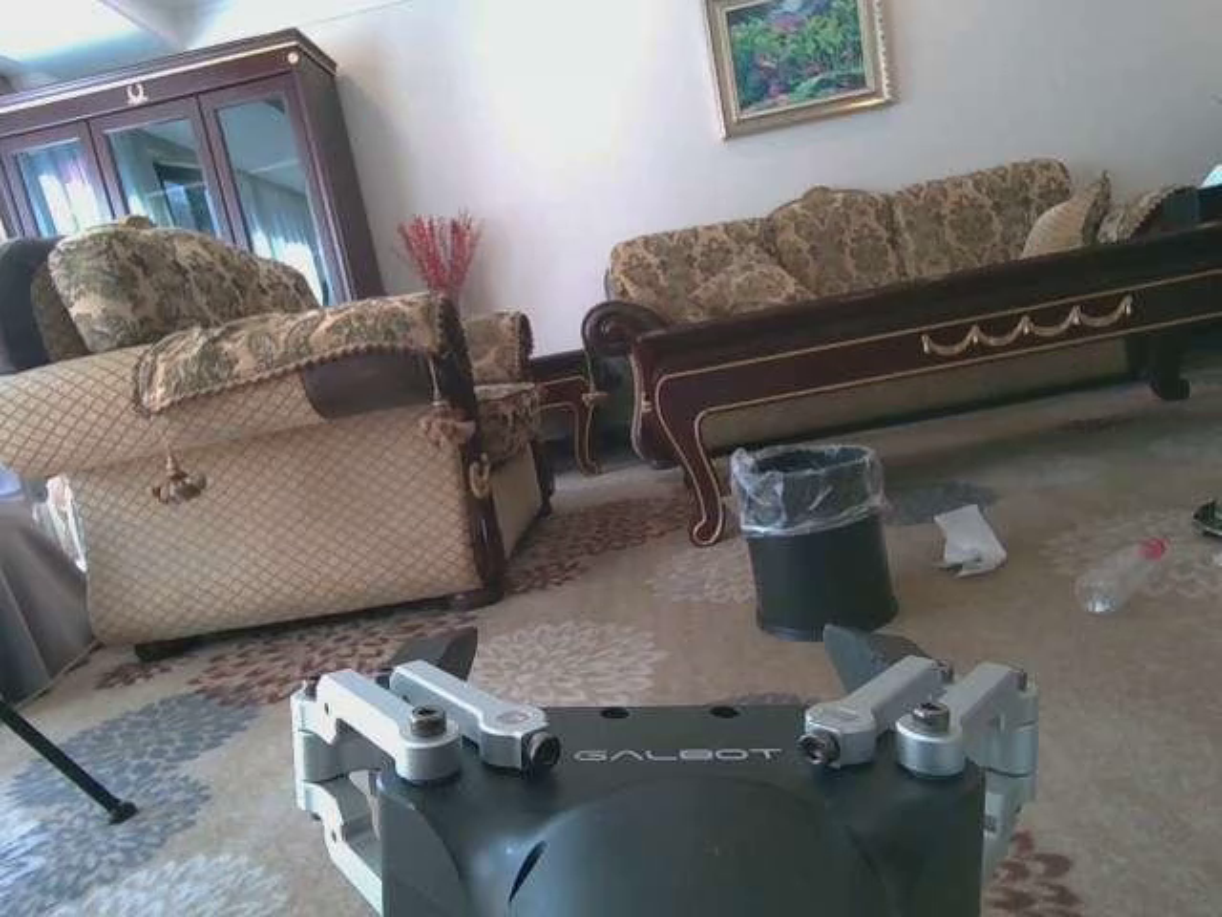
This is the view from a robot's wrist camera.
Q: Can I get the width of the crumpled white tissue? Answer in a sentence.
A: The real-world width of the crumpled white tissue is close to 95 mm.
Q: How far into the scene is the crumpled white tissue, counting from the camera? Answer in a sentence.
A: The camera sees the crumpled white tissue at a depth of 1287 mm.
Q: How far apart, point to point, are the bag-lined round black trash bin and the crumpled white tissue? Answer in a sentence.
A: The distance separating the bag-lined round black trash bin and the crumpled white tissue is roughly 370 mm.
